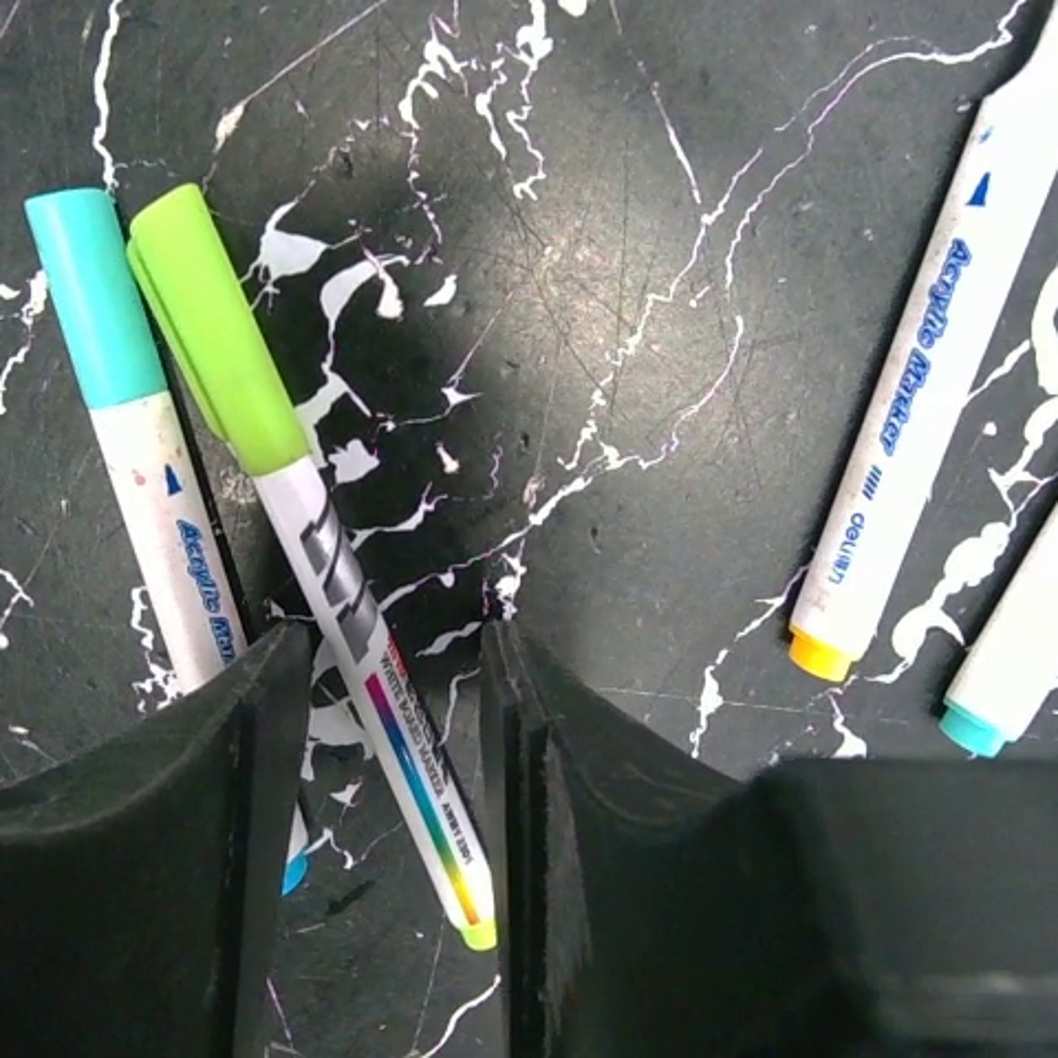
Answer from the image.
physical length of the green pen cap at column 179, row 258 = 4.1 cm.
the green pen cap at column 179, row 258 distance from viewpoint = 12.2 cm.
the teal cap at column 76, row 230 end-to-end length = 3.0 cm.
the teal cap at column 76, row 230_width = 1.2 cm.
